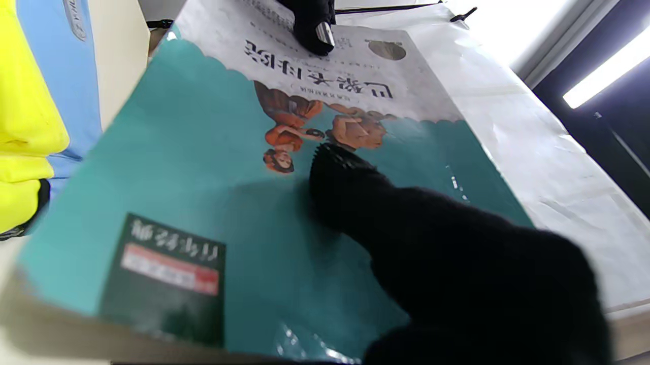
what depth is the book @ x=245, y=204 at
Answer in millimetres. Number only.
111
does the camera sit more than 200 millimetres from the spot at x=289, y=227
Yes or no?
No.
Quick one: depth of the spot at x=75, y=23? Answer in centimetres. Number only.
29.5
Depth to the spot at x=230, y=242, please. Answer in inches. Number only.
4.0
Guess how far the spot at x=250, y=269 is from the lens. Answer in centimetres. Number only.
9.7
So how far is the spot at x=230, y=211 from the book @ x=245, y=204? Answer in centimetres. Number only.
0.6
